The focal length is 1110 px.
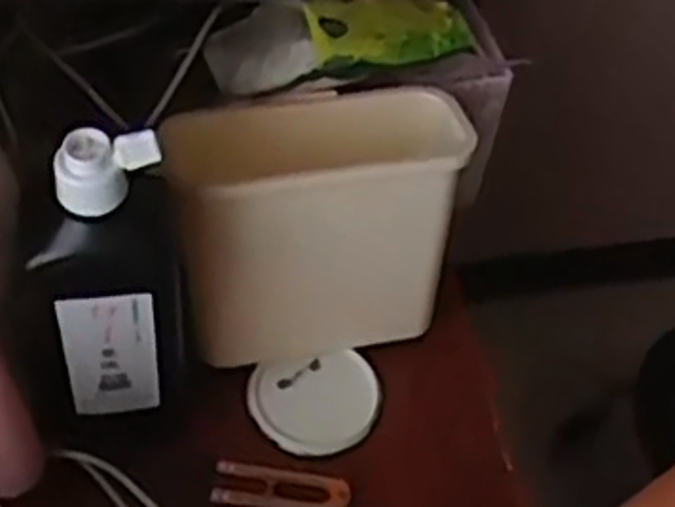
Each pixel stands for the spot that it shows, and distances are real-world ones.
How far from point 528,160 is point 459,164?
937 millimetres

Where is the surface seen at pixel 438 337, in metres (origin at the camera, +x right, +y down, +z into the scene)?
(0.057, 0.046, 0.624)

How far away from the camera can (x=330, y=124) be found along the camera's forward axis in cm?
56.0

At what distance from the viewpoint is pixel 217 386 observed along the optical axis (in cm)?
59.3

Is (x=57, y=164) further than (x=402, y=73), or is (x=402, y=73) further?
(x=402, y=73)

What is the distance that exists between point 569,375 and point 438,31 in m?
1.290

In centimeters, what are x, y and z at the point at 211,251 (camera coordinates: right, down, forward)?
(-6.1, -0.1, 53.5)

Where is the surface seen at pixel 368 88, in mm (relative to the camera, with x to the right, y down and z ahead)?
(16, -85, 567)

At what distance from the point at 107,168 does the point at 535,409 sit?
4.797ft

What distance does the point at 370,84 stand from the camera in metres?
0.568

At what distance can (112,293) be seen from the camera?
1.507ft

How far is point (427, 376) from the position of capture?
2.043ft

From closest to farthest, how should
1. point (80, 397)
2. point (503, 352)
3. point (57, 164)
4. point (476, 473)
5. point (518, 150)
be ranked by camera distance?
point (57, 164) → point (80, 397) → point (476, 473) → point (518, 150) → point (503, 352)

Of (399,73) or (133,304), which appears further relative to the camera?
(399,73)

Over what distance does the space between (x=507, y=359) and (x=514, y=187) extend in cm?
36.7

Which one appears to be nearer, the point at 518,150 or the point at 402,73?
the point at 402,73

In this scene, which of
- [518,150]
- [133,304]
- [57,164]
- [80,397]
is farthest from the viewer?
[518,150]

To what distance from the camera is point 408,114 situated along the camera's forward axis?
0.562 m

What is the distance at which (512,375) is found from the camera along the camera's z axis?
1.777 metres

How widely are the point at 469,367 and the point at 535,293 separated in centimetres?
112.9

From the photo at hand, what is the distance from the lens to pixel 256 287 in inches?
21.99

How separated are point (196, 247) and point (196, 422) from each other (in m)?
0.098

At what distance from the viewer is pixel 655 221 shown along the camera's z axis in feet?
5.578
